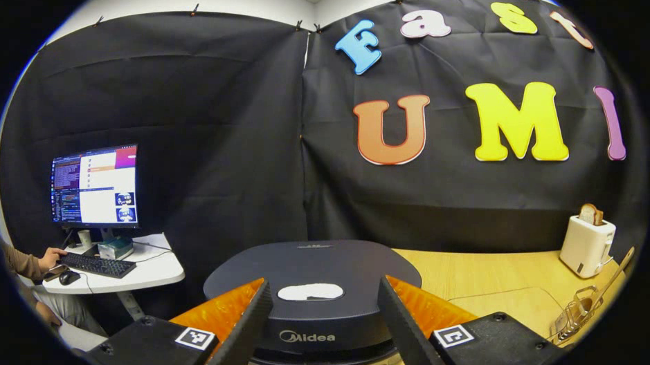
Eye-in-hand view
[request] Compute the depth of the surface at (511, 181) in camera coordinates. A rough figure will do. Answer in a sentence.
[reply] From the lens, the surface at (511, 181) is about 48 cm away.
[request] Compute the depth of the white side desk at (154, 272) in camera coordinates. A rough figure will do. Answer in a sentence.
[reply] From the lens, the white side desk at (154, 272) is about 44 cm away.
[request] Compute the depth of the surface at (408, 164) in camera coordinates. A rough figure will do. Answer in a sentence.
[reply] From the lens, the surface at (408, 164) is about 71 cm away.
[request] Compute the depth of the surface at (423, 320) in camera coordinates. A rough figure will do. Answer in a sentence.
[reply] From the lens, the surface at (423, 320) is about 8 cm away.
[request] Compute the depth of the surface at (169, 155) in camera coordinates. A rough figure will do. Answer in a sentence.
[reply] From the lens, the surface at (169, 155) is about 72 cm away.
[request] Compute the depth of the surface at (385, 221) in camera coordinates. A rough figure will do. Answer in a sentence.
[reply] From the lens, the surface at (385, 221) is about 76 cm away.
